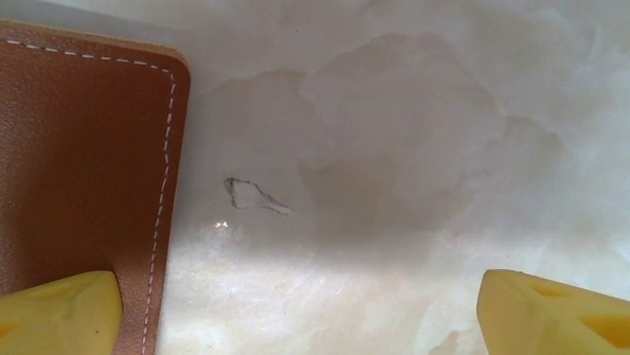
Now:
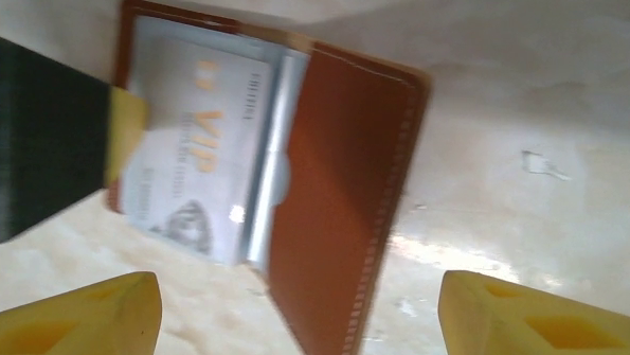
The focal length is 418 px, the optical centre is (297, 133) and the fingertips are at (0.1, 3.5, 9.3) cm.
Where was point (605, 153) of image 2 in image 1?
[333, 174]
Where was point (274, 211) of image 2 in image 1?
out of view
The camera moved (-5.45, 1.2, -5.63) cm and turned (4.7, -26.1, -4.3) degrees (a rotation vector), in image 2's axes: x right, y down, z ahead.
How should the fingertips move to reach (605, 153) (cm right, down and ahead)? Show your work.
Same point in image 1: (333, 174)
Lens distortion: small
With the camera's turn undone = (333, 174) rotated by (-4.7, 26.1, 4.3) degrees = (545, 230)
Shift in y = 230 − 153 = 77 px
Pixels from centre = 230 − 133 = 97 px
Depth = (focal length × move down − pixels from centre × move ahead) ÷ shift = (418 × 1.2 − 97 × (-5.63)) ÷ 77 = (501.6 − (-546.11)) ÷ 77 = 1047.71 ÷ 77 = 13.6 cm
Right of the camera = (x − centre x) × depth ÷ focal length = (605 − 297) × 13.6 ÷ 418 = 10.0 cm
Down from the camera = (y − centre y) × depth ÷ focal length = (153 − 133) × 13.6 ÷ 418 = 0.7 cm
From the fingertips = (right, down, depth) − fingertips = (10.0, 0.7, 13.6) − (0.1, 3.5, 9.3) = (9.9, -2.8, 4.3) cm
Would closing now pinch that exact spot? no
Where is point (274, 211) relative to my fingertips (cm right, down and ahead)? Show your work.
Same point in image 1: out of view, so can't triangulate
Depth by eye ≈ 16.7 cm
Right of the camera = (x − centre x) × depth ÷ focal length = (274 − 297) × 16.7 ÷ 418 = -0.9 cm
Down from the camera = (y − centre y) × depth ÷ focal length = (211 − 133) × 16.7 ÷ 418 = 3.1 cm
From the fingertips = (right, down, depth) − fingertips = (-0.9, 3.1, 16.7) − (0.1, 3.5, 9.3) = (-1.0, -0.4, 7.4) cm
Would closing now pinch that exact spot? no
